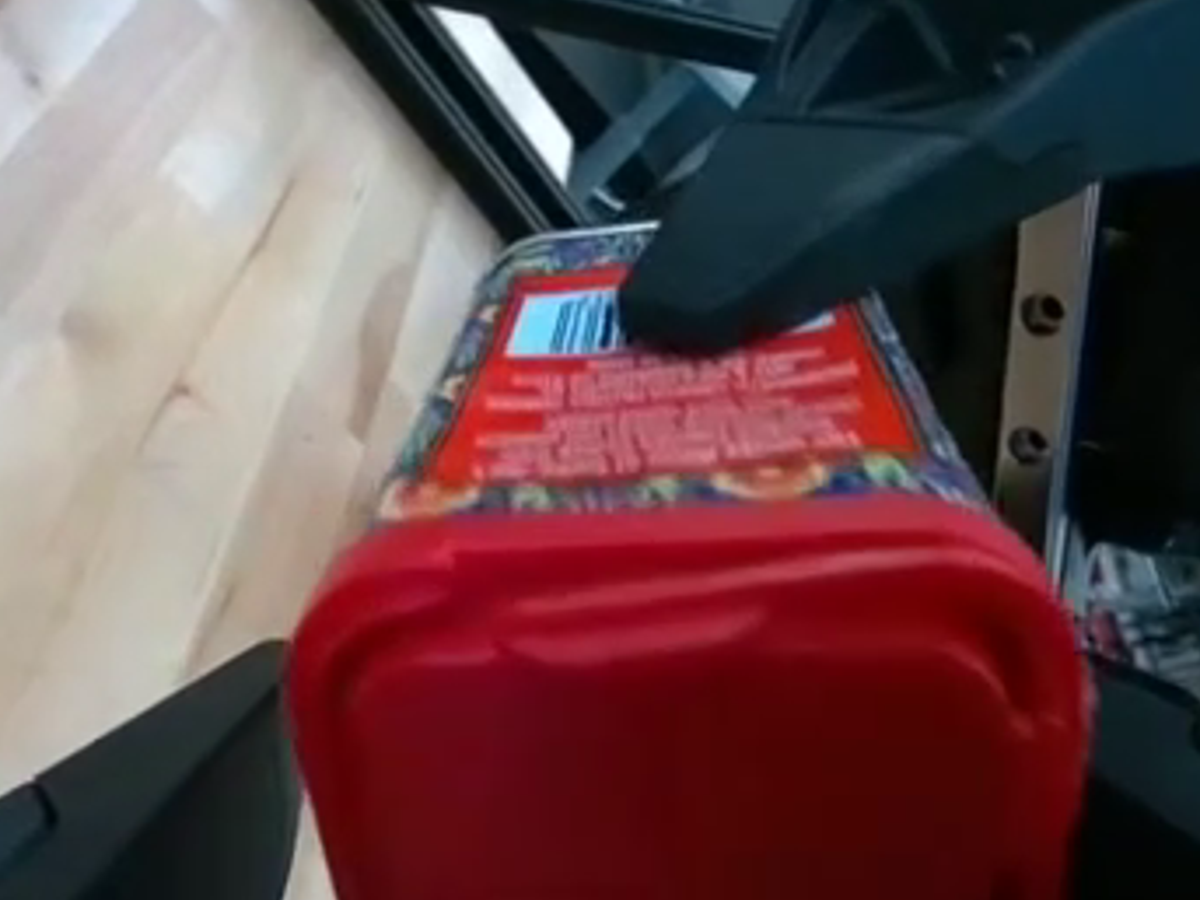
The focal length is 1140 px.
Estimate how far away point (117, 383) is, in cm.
38.3
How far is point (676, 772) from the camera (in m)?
0.07
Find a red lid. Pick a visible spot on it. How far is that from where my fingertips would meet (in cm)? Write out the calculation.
Where the fingertips would meet: pixel (600, 682), depth: about 11.0 cm
Red lid: pixel (690, 730), depth: about 6.6 cm
Ahead = object depth - fingertip depth = 6.6 - 11.0 = -4.4 cm
Right of the fingertips: about 0.1 cm
Down from the fingertips: about -0.5 cm
Distance = sqrt(ahead^2 + right^2 + down^2) = sqrt((-4.4)^2 + 0.1^2 + (-0.5)^2) = 4.4 cm
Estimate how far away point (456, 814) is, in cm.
7.0
